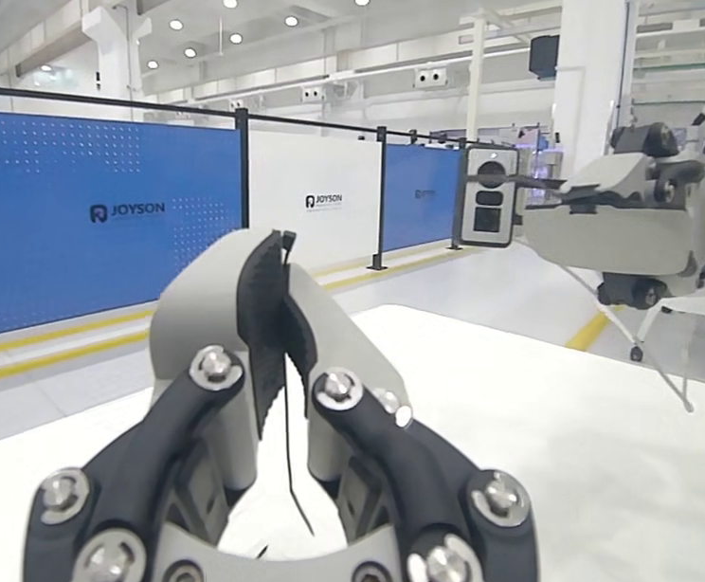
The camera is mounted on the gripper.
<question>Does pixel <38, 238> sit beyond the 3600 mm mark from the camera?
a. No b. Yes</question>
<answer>a. No</answer>
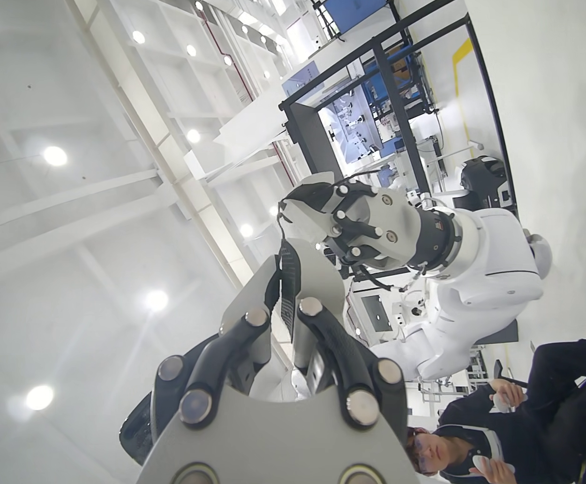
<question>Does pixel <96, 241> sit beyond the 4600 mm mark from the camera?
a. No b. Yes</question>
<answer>a. No</answer>
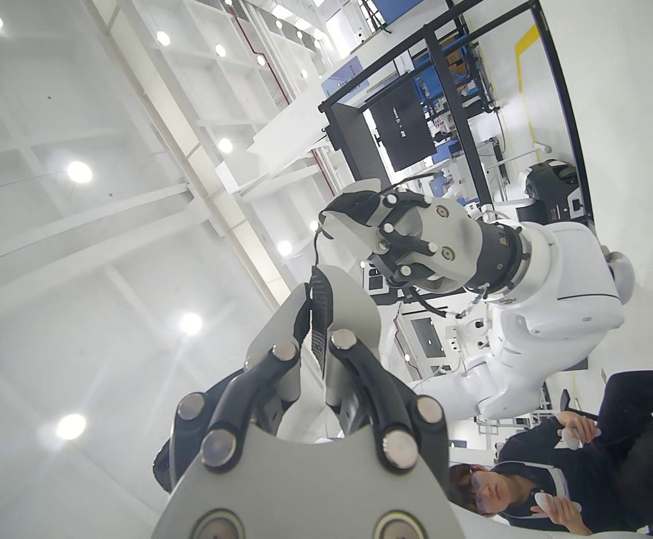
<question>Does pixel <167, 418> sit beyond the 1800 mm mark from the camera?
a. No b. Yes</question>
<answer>b. Yes</answer>
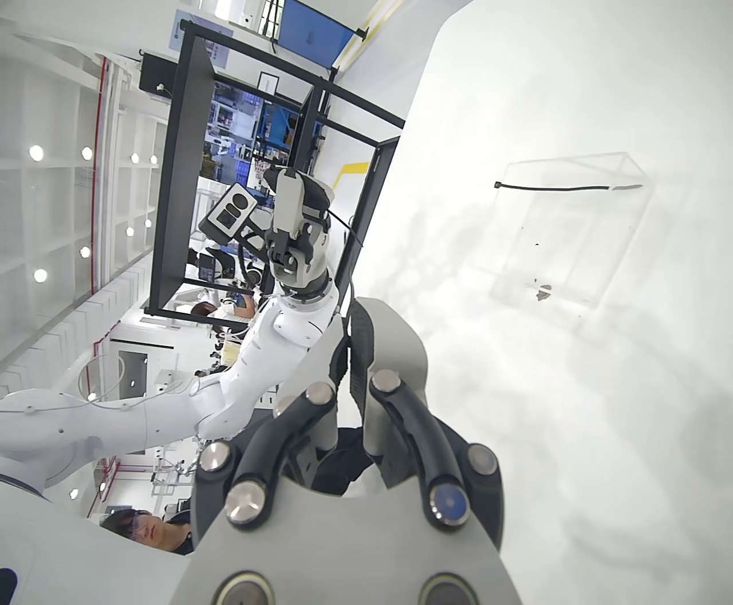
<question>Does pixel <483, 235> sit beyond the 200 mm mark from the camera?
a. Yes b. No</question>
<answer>a. Yes</answer>
